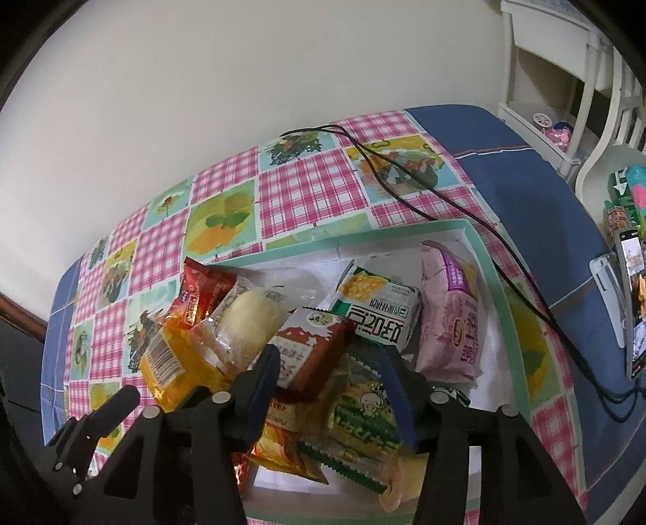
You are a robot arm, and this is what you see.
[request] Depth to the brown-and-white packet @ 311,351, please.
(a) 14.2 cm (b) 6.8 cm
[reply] (a)
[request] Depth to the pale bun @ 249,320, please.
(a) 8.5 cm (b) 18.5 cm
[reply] (b)
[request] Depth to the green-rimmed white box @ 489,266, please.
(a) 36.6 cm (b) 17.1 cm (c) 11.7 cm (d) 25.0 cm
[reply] (b)
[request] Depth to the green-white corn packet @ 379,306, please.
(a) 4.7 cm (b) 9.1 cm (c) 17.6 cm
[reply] (c)
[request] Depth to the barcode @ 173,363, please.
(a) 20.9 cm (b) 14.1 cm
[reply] (b)
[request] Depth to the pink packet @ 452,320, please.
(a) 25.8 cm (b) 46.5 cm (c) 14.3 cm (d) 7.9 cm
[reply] (c)
